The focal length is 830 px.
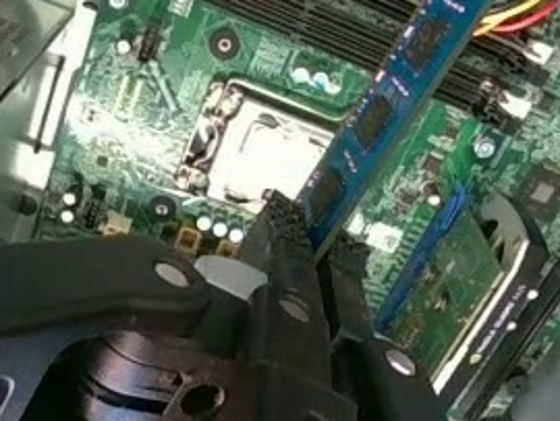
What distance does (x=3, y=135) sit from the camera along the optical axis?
256 millimetres

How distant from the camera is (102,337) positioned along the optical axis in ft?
0.348

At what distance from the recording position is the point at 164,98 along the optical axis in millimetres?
334

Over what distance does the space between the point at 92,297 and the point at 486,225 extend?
24.4cm

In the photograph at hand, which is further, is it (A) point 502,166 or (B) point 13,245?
(A) point 502,166

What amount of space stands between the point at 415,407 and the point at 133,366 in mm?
39

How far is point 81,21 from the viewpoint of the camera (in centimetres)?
33.0

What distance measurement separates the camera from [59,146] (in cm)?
34.3

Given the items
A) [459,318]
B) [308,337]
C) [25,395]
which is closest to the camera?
[25,395]

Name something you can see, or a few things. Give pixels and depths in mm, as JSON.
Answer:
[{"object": "ram", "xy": [430, 42], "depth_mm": 168}]

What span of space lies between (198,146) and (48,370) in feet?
0.779

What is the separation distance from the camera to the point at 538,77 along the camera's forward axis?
0.315 metres

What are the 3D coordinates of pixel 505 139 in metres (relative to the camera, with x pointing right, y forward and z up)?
(0.091, 0.344, 0.028)

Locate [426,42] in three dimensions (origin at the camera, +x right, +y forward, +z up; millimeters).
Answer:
(29, 169, 32)

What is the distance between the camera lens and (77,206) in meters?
0.353

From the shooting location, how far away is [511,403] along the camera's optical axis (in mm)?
402

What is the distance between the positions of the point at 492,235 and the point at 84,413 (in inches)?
9.13

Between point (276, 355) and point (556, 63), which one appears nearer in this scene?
point (276, 355)
